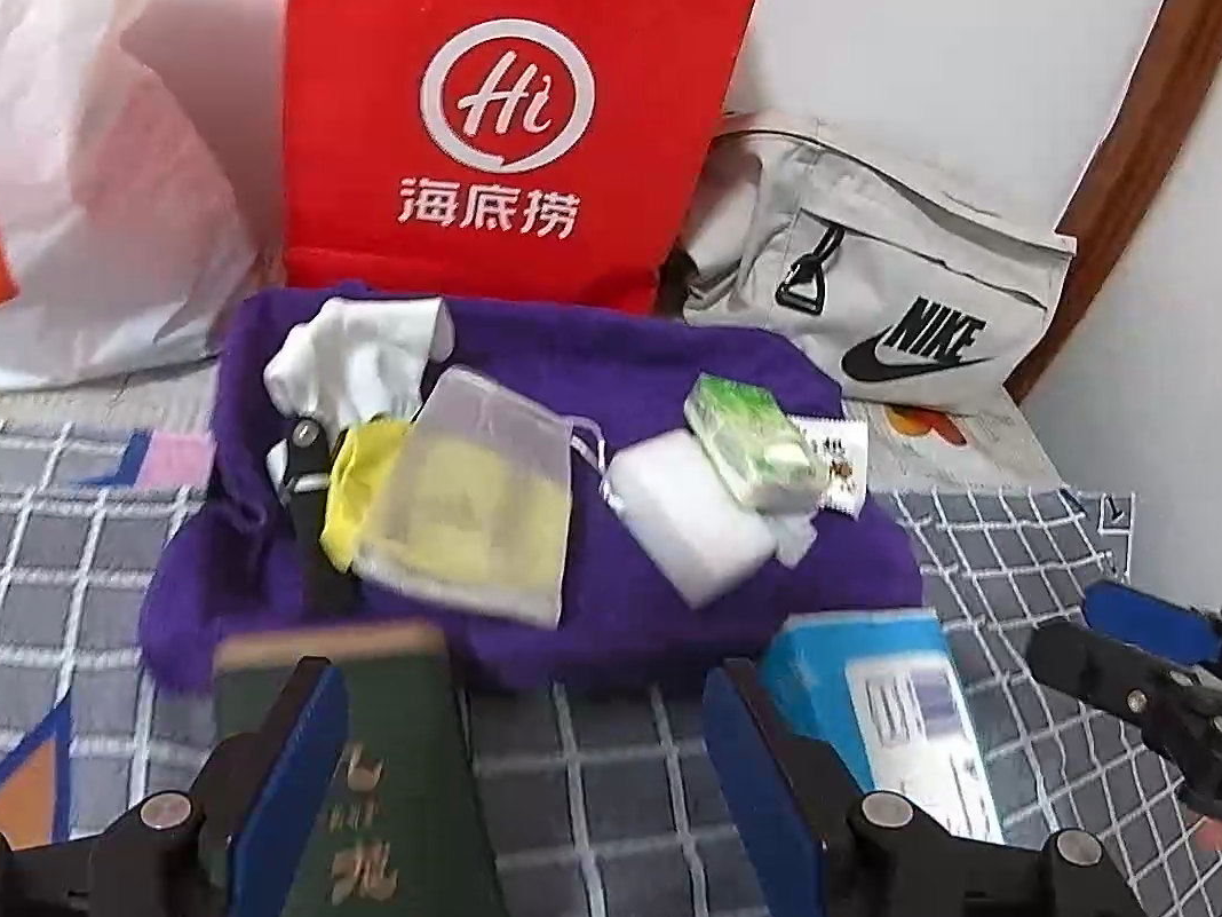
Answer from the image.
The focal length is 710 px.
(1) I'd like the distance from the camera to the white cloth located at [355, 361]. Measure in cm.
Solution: 32.7
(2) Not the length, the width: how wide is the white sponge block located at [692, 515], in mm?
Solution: 50
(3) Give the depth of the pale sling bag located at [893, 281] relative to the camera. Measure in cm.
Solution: 40.1
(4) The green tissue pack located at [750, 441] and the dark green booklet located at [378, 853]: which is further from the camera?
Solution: green tissue pack
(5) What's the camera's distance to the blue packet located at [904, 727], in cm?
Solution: 23.9
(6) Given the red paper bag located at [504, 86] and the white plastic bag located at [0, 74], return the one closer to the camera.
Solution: white plastic bag
